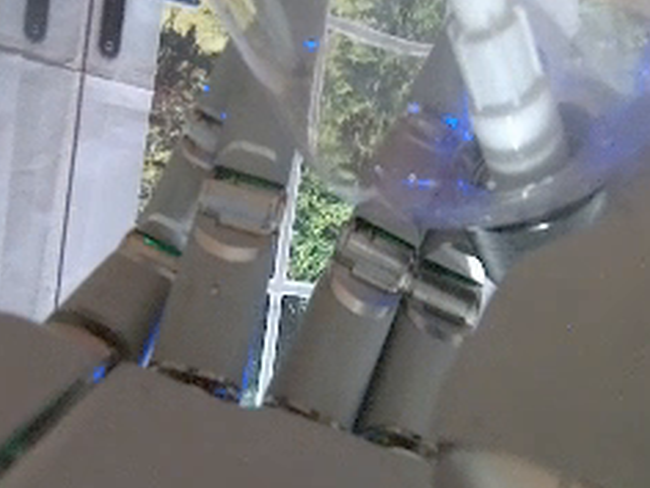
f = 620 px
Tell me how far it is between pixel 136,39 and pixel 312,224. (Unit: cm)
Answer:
They're about 18.5 centimeters apart.
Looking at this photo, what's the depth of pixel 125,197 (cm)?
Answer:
45.9 centimeters, roughly.
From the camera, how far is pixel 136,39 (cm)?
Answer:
Looks like 44.7 centimeters.
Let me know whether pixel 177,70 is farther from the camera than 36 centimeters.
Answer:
yep
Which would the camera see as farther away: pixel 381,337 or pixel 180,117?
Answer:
Pixel 180,117 is farther.
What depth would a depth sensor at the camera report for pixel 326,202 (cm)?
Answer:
52.0 centimeters from the camera.
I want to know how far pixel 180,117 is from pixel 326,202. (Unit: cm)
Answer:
The distance is about 13.3 centimeters.
